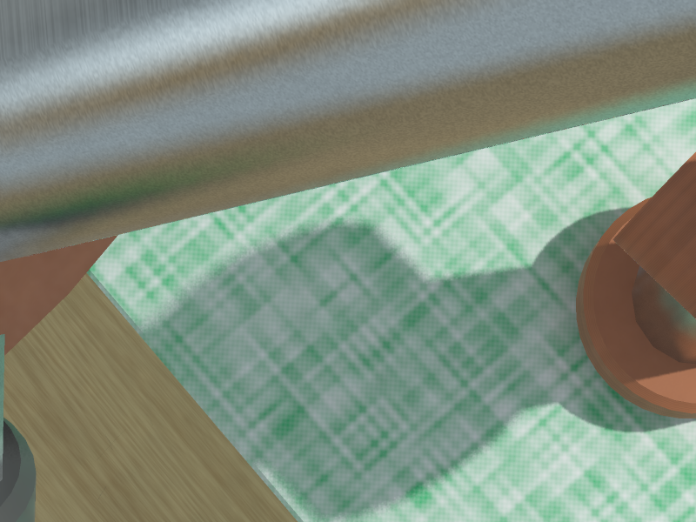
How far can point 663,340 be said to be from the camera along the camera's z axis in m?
0.755

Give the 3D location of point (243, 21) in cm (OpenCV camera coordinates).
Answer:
(-1.4, -3.2, 24.1)

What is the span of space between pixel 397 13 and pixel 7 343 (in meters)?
0.143

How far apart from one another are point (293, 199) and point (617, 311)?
15.6cm

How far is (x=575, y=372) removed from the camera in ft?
2.666

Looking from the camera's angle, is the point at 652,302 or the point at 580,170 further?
the point at 580,170

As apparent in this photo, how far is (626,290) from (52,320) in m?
0.975

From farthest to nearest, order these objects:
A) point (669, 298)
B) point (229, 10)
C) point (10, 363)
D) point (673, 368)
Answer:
point (10, 363) > point (673, 368) > point (669, 298) > point (229, 10)

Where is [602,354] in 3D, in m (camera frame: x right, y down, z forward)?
(0.109, 0.040, 0.781)

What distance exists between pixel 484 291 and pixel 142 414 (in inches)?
34.89

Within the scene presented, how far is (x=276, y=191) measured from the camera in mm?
267

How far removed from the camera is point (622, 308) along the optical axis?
78.2cm

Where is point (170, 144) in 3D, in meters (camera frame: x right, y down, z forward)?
(-0.025, -0.016, 0.258)

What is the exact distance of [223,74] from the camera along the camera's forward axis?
246 mm

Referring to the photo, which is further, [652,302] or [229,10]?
[652,302]

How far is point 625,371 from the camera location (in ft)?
2.550

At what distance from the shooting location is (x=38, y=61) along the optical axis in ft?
0.851

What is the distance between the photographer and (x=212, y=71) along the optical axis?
247 mm

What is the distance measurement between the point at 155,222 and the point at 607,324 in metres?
0.522

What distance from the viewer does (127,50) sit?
252 mm

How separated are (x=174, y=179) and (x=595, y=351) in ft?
1.775

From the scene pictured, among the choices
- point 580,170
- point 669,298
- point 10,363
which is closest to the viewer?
point 669,298
